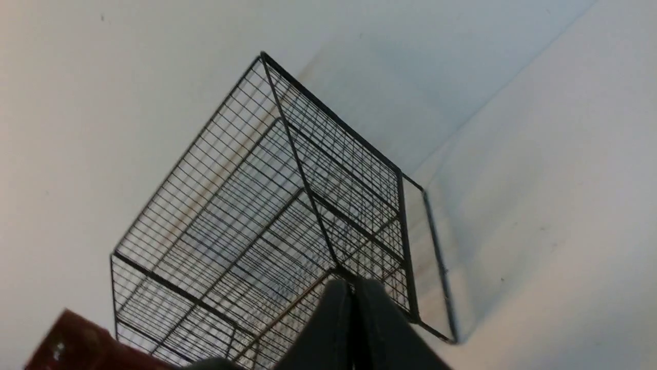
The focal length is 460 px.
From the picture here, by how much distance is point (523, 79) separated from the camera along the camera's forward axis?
529 mm

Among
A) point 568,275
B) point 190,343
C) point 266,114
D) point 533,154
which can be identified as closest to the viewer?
point 568,275

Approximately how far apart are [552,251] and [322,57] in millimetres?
334

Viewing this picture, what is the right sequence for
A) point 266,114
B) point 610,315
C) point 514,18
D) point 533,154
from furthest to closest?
1. point 266,114
2. point 514,18
3. point 533,154
4. point 610,315

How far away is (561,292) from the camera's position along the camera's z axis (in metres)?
0.32

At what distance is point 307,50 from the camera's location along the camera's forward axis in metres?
0.54

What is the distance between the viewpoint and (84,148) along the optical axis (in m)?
0.62

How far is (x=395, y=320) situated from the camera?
92 mm

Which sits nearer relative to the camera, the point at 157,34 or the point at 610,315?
the point at 610,315

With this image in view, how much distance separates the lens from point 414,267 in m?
0.48

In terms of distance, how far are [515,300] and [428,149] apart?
0.29 m

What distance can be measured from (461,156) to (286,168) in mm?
226

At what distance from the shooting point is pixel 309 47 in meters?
0.54

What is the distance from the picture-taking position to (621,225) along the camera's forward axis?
31.1 centimetres

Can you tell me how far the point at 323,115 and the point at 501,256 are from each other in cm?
25.4

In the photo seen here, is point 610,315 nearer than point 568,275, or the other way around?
point 610,315

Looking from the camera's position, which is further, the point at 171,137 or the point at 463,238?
the point at 171,137

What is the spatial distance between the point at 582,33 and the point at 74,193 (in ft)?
2.20

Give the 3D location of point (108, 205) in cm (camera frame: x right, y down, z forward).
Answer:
(-32.8, 1.7, 66.6)

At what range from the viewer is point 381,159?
559mm

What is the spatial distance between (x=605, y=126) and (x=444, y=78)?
0.695ft

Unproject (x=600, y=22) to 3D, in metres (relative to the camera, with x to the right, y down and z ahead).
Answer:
(0.264, -0.173, 0.471)

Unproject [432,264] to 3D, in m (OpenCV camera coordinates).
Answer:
(0.094, 0.070, 0.462)
